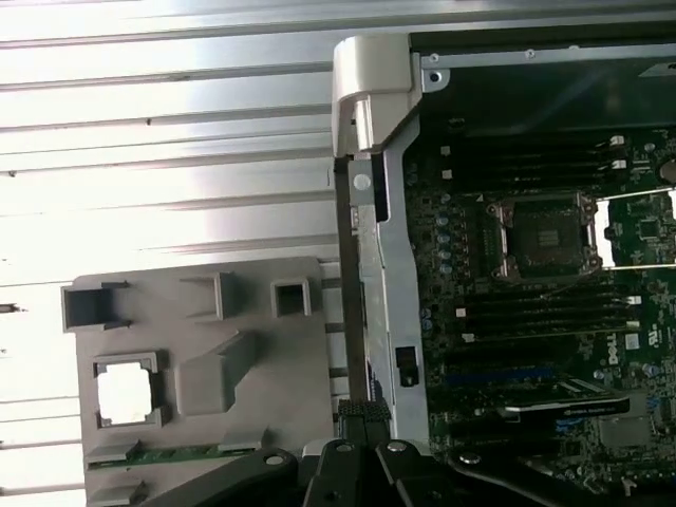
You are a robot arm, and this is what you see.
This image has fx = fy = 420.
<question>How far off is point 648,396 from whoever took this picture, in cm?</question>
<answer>35.7 centimeters</answer>
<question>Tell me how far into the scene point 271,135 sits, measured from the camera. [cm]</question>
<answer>37.7 centimeters</answer>
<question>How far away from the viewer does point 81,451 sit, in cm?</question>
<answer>36.3 centimeters</answer>
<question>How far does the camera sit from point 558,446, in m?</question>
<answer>0.355 meters</answer>
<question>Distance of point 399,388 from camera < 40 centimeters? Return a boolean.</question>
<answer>true</answer>
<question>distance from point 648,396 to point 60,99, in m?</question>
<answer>0.582 meters</answer>
